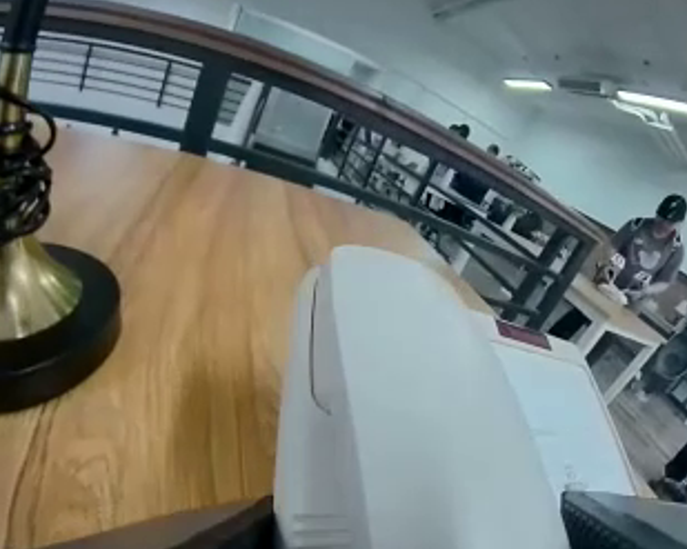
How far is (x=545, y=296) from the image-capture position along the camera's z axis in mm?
1131

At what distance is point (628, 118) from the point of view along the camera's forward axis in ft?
12.863

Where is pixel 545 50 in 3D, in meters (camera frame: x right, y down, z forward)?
(2.747, -3.493, 4.072)

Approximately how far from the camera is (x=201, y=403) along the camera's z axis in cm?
17.2

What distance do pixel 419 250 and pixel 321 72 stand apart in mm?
441

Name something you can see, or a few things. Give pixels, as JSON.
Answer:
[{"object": "handset", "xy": [423, 523]}]

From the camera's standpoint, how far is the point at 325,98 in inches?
28.46

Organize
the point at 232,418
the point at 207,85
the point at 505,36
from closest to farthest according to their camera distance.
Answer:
the point at 232,418 < the point at 207,85 < the point at 505,36

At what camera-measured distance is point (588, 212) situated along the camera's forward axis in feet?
14.408

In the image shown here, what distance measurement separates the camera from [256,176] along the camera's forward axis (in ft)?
2.077

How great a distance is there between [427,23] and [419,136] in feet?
19.392

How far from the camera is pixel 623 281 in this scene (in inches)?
63.73

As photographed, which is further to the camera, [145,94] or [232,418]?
[145,94]

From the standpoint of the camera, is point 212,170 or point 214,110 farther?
point 214,110

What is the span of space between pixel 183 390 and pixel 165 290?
0.098 meters

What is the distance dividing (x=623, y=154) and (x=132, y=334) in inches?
237.49

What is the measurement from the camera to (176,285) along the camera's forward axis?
0.259 m

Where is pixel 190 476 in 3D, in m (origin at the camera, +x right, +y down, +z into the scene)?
(-0.073, 0.087, 0.133)
